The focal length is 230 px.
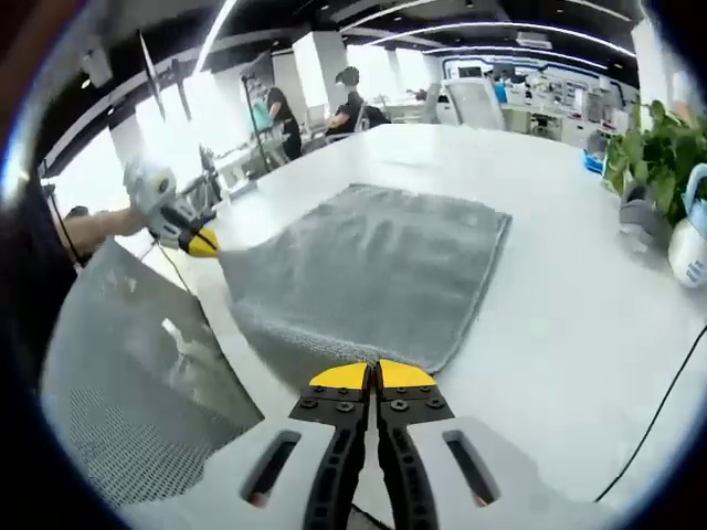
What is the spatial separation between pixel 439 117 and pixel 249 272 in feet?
8.706

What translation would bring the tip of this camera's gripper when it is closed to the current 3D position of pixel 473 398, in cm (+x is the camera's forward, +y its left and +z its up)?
(2.1, -7.5, -5.8)

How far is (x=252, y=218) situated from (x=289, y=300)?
1.125 ft

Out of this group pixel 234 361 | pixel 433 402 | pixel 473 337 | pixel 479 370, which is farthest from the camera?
pixel 234 361

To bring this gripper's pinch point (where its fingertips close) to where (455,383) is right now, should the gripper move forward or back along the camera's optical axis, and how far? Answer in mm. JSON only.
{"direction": "forward", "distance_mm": 35}

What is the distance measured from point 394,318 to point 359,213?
0.759 feet

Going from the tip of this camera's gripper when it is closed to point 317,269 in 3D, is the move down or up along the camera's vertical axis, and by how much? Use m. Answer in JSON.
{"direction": "up", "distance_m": 0.039}

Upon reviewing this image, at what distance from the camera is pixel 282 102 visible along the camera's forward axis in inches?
83.05

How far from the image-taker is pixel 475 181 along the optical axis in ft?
1.420

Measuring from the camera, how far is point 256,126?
5.476 ft

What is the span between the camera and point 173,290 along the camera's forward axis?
282 mm

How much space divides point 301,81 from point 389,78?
224.5 cm

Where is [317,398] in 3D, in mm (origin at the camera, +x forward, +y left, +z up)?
(71, 17, -50)

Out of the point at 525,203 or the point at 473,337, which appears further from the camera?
the point at 525,203

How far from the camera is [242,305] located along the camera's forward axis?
0.281 metres

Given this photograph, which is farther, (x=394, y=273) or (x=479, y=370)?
(x=394, y=273)

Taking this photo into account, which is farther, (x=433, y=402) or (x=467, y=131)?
(x=467, y=131)

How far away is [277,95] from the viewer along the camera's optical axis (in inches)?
80.16

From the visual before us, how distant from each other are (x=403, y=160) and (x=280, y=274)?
1.551ft

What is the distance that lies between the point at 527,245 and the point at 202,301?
50.0 centimetres

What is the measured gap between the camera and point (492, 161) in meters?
0.513

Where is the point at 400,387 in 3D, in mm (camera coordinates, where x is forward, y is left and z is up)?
(81, -14, -51)

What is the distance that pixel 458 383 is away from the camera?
0.531 ft

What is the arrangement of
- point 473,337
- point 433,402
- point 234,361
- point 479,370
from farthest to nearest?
point 234,361
point 473,337
point 479,370
point 433,402

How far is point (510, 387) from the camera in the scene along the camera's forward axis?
144 mm

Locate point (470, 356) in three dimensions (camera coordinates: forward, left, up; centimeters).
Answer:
(17.8, -9.2, -8.7)

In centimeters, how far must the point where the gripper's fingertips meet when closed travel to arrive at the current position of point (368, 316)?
10.8
